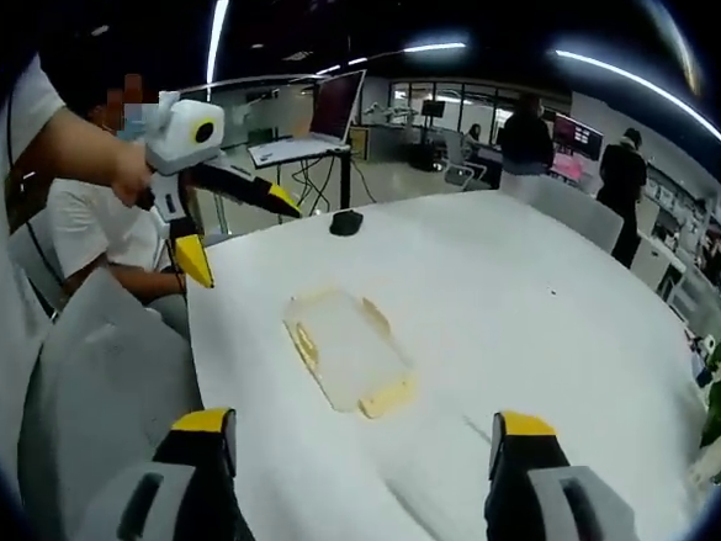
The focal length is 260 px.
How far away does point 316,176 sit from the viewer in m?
3.34

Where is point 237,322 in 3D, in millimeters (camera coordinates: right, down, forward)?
(-170, 69, 324)

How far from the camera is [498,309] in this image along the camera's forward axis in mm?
374

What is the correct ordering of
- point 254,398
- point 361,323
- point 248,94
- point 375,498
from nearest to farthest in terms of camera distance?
point 375,498 → point 254,398 → point 361,323 → point 248,94

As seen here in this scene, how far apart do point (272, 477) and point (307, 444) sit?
49mm

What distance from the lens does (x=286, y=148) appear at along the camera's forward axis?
712mm

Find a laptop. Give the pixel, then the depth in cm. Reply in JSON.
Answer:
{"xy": [322, 115], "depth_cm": 77.8}

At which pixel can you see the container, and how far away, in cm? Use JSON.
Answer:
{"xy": [346, 349], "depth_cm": 30.1}

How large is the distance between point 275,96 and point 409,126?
9.661 feet

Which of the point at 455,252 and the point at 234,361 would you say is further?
the point at 455,252

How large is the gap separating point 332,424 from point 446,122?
5.73 m

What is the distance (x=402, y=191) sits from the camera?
3.18 meters

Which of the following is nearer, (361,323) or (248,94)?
(361,323)

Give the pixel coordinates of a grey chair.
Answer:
[100, 380]

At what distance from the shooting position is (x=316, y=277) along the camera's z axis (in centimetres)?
41.6

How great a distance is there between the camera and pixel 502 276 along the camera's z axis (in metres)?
0.45

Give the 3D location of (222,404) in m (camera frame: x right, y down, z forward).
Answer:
(-0.148, 0.141, 0.222)

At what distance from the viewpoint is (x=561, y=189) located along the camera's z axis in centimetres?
80.6

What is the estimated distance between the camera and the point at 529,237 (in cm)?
63.9

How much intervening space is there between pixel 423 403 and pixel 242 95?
6067 mm
